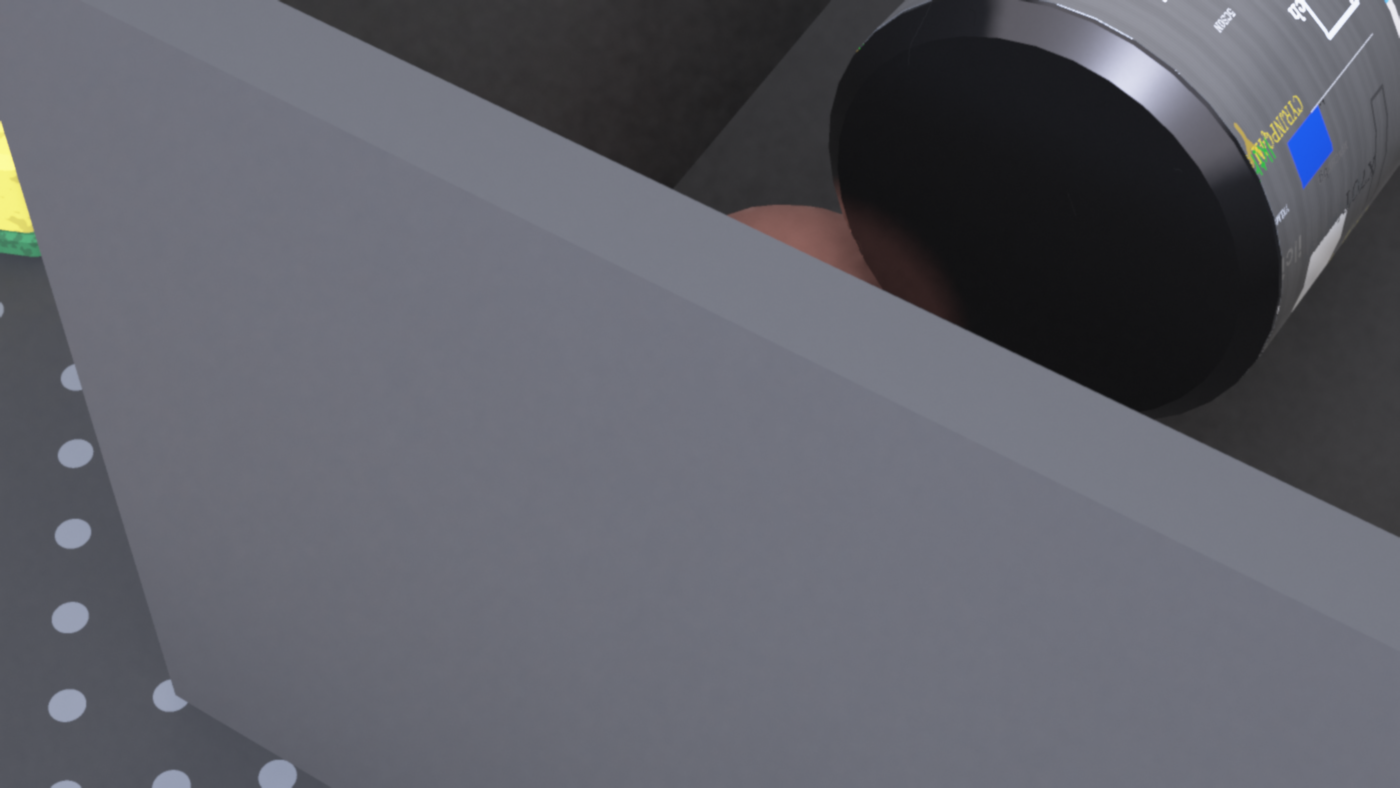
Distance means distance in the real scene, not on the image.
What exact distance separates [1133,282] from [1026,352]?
2.7 centimetres

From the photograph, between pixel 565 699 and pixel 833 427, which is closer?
pixel 833 427

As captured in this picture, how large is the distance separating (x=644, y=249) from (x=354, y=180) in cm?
3.6

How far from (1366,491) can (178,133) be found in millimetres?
239

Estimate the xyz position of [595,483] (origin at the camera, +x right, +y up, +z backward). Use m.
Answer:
(-0.012, -0.010, -0.296)

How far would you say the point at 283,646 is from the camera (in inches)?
15.14

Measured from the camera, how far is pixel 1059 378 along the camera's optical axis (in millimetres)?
254

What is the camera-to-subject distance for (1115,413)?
0.824ft

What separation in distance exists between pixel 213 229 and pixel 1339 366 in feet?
0.777

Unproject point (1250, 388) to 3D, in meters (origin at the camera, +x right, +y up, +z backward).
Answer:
(0.099, 0.001, -0.462)

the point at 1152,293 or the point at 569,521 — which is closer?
the point at 569,521

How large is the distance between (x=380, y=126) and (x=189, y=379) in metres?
0.077

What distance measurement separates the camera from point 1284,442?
0.455m

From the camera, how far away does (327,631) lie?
1.218 feet

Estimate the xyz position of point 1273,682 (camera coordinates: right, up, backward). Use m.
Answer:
(0.056, -0.028, -0.250)

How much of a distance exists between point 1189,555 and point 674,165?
0.254 meters

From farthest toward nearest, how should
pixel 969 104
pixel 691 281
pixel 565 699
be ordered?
pixel 969 104 → pixel 565 699 → pixel 691 281

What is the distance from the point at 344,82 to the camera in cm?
27.7

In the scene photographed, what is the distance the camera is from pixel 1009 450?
0.815 ft

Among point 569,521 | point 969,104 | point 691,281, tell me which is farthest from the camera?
point 969,104

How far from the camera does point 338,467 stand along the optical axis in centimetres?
33.1

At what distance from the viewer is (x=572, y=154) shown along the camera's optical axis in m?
0.271

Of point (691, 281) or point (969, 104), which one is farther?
point (969, 104)
